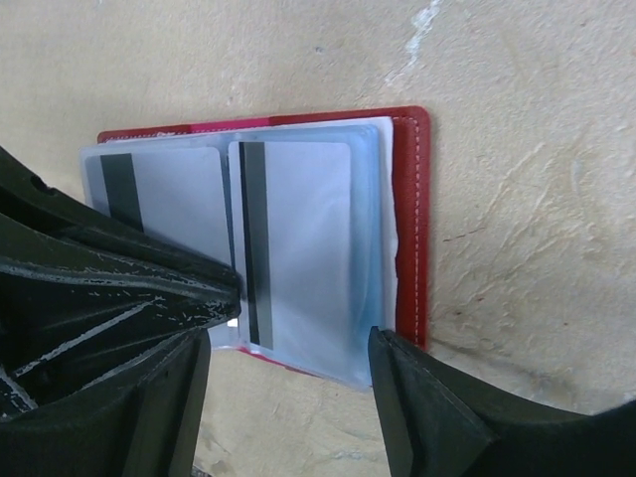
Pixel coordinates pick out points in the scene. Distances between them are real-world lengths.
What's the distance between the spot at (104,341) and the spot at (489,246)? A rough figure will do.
Around 139 millimetres, point to point.
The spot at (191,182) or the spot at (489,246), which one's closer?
Should be the spot at (489,246).
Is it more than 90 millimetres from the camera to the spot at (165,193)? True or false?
True
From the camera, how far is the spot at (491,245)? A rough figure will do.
Estimated at 142 millimetres.
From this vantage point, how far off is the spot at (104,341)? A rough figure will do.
Around 154 millimetres.
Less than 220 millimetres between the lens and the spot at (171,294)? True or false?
True
